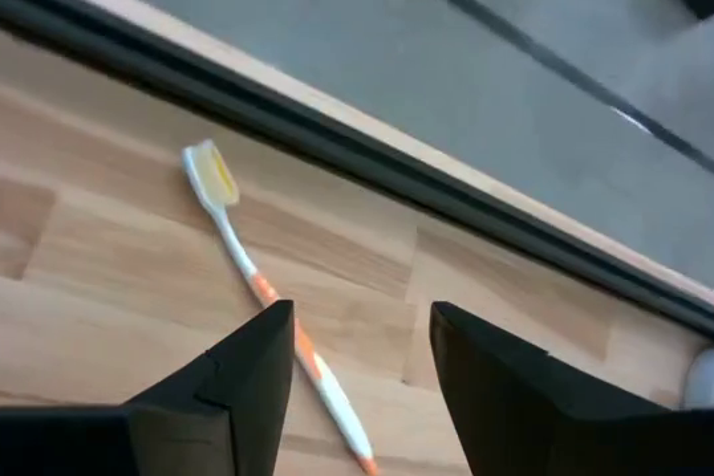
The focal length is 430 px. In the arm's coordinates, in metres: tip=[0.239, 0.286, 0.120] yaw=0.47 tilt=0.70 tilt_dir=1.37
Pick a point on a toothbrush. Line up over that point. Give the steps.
Toothbrush: pixel (215, 186)
Where the gripper would land: (241, 320)
Offset right in the picture ≈ -0.016 m
Offset up in the picture ≈ 0.061 m
Picture right, in the arm's axes = (cos(yaw), sin(yaw)) = (cos(0.47), sin(0.47)) = (0.892, 0.453)
Picture up, in the arm's axes = (-sin(yaw), cos(yaw)) = (-0.453, 0.892)
Move = offset right · picture right + offset up · picture up = -0.016 · (0.892, 0.453) + 0.061 · (-0.453, 0.892) = (-0.042, 0.047) m
Goal = tip + move = (0.239, 0.286) + (-0.042, 0.047) = (0.197, 0.333) m
Distance to move = √((-0.042)² + 0.047²) = 0.063 m
Lined up to begin with (within 0.02 m)? 0.063 ≥ 0.02, so no
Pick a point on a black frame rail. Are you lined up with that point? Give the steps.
Black frame rail: pixel (71, 27)
Where the gripper would land: (241, 320)
Offset right in the picture ≈ -0.081 m
Offset up in the picture ≈ 0.119 m
Picture right, in the arm's axes = (cos(yaw), sin(yaw)) = (cos(0.47), sin(0.47)) = (0.892, 0.453)
Picture up, in the arm's axes = (-sin(yaw), cos(yaw)) = (-0.453, 0.892)
Move = offset right · picture right + offset up · picture up = -0.081 · (0.892, 0.453) + 0.119 · (-0.453, 0.892) = (-0.126, 0.069) m
Goal = tip + move = (0.239, 0.286) + (-0.126, 0.069) = (0.113, 0.355) m
Distance to move = √((-0.126)² + 0.069²) = 0.144 m
Lined up (within 0.02 m)? 0.144 ≥ 0.02, so no
